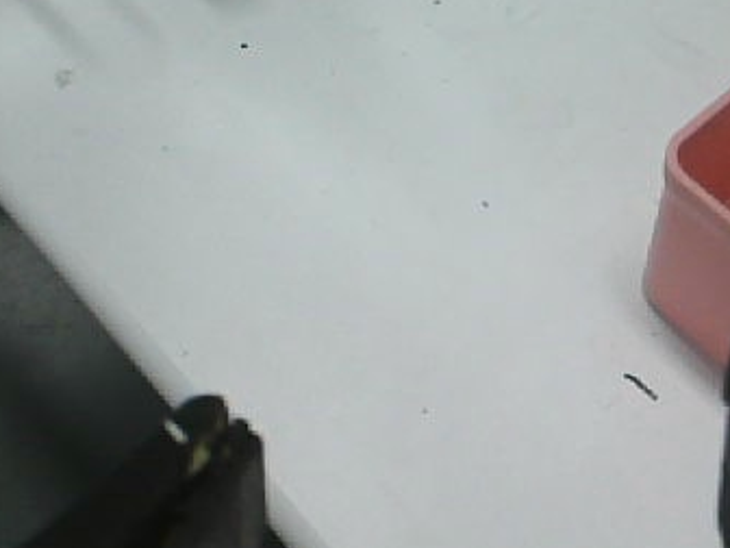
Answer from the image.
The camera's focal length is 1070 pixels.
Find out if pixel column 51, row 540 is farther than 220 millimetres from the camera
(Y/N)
N
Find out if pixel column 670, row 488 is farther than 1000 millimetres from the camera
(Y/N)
N
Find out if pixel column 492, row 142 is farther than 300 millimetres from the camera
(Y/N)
Y
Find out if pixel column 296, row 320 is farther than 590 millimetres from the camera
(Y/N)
N
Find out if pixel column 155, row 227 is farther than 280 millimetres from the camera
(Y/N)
Y
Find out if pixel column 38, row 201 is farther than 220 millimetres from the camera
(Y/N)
Y
